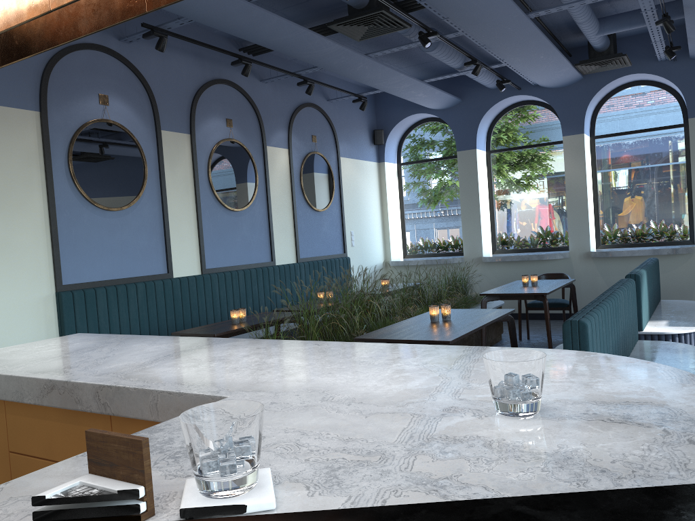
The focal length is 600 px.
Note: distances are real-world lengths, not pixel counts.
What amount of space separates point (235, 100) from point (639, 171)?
19.0 ft

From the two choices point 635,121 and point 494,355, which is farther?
point 635,121

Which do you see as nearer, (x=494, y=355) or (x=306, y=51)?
(x=494, y=355)

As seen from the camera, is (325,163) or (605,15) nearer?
(605,15)

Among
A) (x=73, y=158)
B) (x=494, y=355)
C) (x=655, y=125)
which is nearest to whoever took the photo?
(x=494, y=355)

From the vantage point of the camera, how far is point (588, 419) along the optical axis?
3.30 feet

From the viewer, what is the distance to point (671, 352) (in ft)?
14.2

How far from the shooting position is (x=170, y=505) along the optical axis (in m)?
0.78

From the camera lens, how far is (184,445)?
3.35 feet

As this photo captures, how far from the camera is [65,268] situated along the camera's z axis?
5217mm

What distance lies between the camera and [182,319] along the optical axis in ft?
20.5

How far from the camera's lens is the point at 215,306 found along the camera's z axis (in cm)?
665

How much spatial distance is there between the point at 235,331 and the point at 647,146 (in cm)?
676

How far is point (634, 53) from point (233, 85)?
5404mm

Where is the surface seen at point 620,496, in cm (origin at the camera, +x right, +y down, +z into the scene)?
(40, 35, 89)

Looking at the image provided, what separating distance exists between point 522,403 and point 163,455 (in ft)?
1.99

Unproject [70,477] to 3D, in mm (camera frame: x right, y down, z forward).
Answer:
(-419, 329, 913)

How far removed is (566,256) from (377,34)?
4.48 metres

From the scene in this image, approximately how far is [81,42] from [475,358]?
5.26 meters

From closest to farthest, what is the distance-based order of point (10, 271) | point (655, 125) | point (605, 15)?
point (10, 271) → point (605, 15) → point (655, 125)

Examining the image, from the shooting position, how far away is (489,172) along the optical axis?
32.2 ft

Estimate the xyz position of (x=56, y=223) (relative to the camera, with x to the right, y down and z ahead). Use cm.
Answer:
(-248, -32, 514)

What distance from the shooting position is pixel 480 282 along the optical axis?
9.51m
